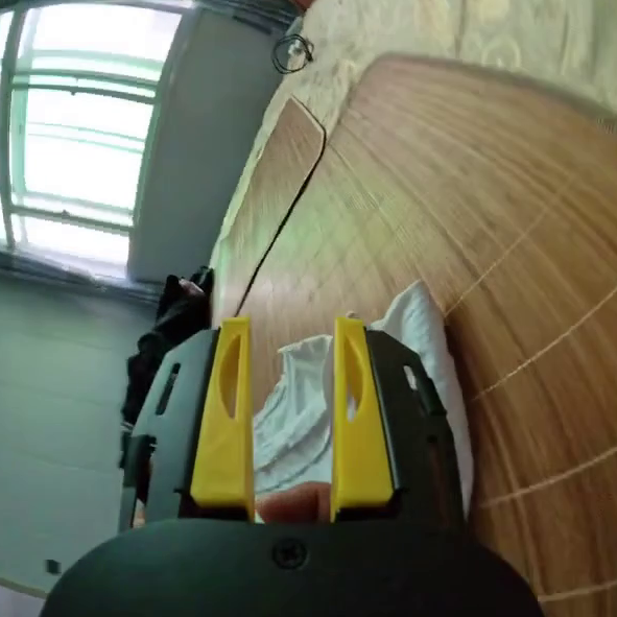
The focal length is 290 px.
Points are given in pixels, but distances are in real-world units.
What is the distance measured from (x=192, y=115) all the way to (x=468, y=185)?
201.8 cm

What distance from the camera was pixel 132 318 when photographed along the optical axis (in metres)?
2.57

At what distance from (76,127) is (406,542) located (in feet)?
9.21

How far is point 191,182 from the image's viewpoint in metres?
1.94

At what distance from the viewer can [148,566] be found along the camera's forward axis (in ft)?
0.12

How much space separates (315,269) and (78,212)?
2725 mm

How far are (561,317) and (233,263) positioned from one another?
3.363 feet

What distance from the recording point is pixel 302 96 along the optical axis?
0.76 metres

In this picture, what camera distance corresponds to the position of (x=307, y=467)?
0.32 m

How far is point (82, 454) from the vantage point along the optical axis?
5.339 ft

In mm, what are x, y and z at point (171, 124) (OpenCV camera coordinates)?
(-897, -1248, 1619)

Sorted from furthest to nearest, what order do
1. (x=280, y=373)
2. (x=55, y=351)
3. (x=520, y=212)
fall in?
1. (x=55, y=351)
2. (x=280, y=373)
3. (x=520, y=212)

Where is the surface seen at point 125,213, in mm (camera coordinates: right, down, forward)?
(-1620, -880, 2240)

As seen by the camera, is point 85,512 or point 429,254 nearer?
point 429,254

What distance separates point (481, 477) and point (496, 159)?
0.23 metres

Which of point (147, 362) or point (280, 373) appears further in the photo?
point (147, 362)

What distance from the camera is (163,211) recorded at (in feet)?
6.81

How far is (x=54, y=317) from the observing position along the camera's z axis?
212.8 cm

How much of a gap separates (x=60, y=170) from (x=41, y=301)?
1258mm

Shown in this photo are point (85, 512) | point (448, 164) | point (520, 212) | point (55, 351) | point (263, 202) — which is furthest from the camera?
point (55, 351)

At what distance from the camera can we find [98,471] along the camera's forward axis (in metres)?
1.62

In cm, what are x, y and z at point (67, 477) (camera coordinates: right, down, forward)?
(-178.7, 120.9, 145.1)

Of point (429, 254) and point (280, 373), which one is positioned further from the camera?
point (280, 373)
